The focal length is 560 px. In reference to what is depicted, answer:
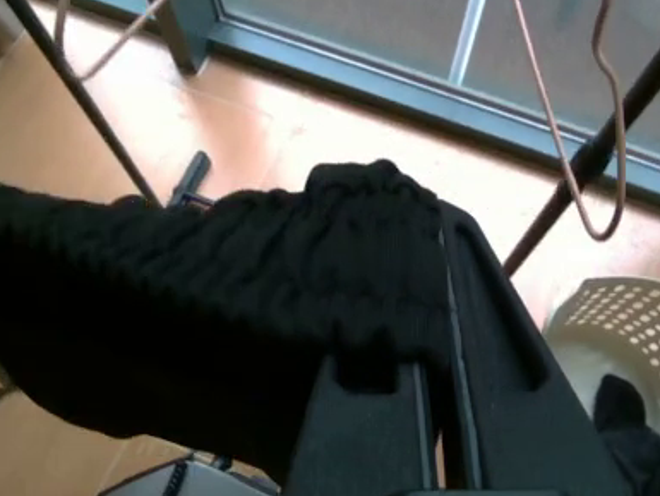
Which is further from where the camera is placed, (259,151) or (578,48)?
(259,151)

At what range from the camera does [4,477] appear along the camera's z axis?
1189 mm

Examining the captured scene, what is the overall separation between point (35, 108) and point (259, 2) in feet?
2.119

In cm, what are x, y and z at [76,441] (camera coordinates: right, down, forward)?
(-52.6, 40.4, 121.1)

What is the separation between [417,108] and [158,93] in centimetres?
67.2

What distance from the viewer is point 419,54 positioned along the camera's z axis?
1.309 meters

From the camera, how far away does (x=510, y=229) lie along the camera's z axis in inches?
51.88

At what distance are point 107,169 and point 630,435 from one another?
4.326 feet

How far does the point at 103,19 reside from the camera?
61.42 inches

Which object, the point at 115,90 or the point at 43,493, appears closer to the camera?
the point at 43,493

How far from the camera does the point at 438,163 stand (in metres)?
1.376

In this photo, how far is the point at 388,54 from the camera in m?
1.354

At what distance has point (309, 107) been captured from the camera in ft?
4.730

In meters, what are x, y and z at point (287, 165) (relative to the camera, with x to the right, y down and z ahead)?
(-0.103, -0.206, 1.399)

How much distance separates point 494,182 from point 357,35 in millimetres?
491

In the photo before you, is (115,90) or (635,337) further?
(115,90)

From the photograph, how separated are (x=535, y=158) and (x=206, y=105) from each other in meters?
0.843

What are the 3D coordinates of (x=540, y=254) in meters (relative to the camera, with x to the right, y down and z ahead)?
(0.505, 0.016, 1.296)

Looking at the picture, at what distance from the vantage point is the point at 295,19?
138.5 cm

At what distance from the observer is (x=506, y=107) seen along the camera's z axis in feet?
4.363

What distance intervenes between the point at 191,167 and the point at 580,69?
91.3 cm
